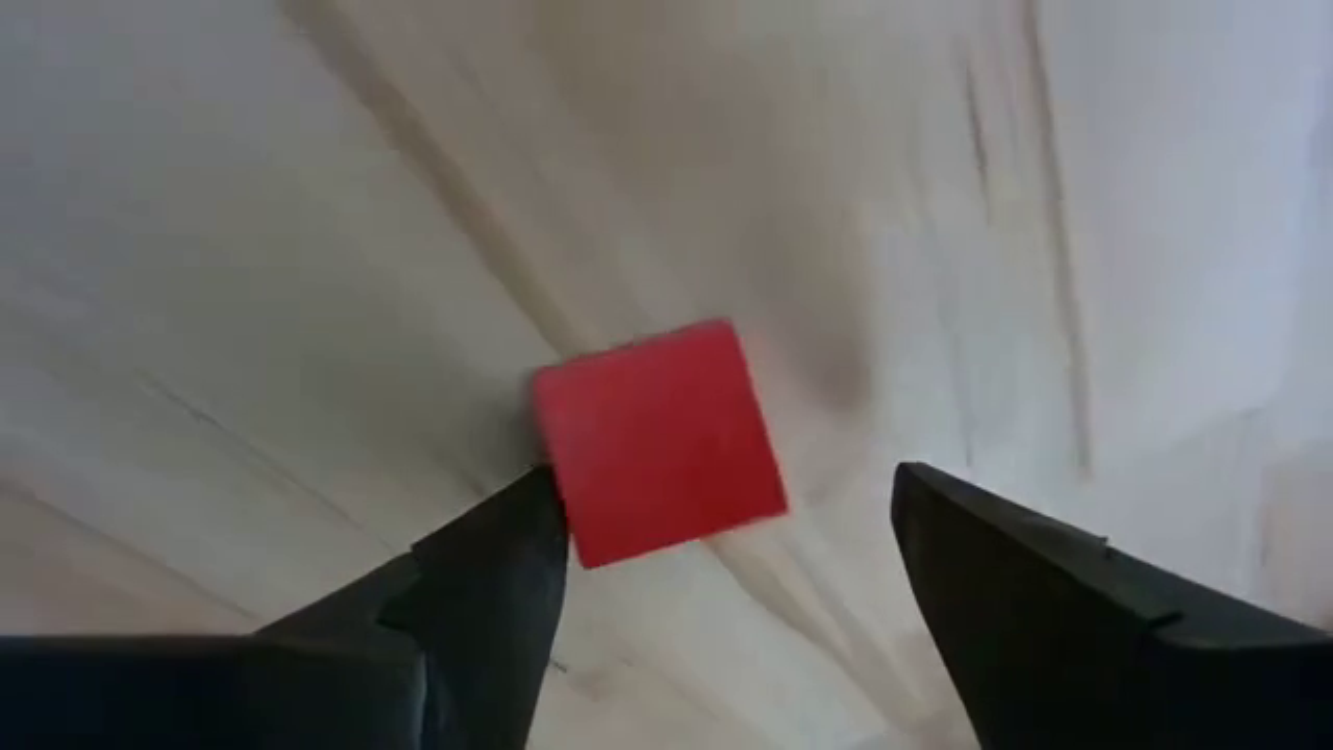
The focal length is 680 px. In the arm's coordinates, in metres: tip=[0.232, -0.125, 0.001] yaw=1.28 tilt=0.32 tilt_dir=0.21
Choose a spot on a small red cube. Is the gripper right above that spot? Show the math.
Small red cube: at (661, 440)
Going straight down, the gripper lands at: (743, 493)
Offset right in the image ≈ -0.013 m
Offset up in the image ≈ 0.014 m
Image right, in the arm's axes = (cos(yaw), sin(yaw)) = (cos(1.28), sin(1.28)) = (0.287, 0.958)
Image up, in the arm's axes = (-sin(yaw), cos(yaw)) = (-0.958, 0.287)
Move = offset right · image right + offset up · image up = -0.013 · (0.287, 0.958) + 0.014 · (-0.958, 0.287) = (-0.017, -0.008) m
New position = tip + move = (0.232, -0.125) + (-0.017, -0.008) = (0.215, -0.133) m
Length of the move = √((-0.017)² + (-0.008)²) = 0.019 m
Lined up (within 0.02 m)? 0.019 < 0.02, so yes
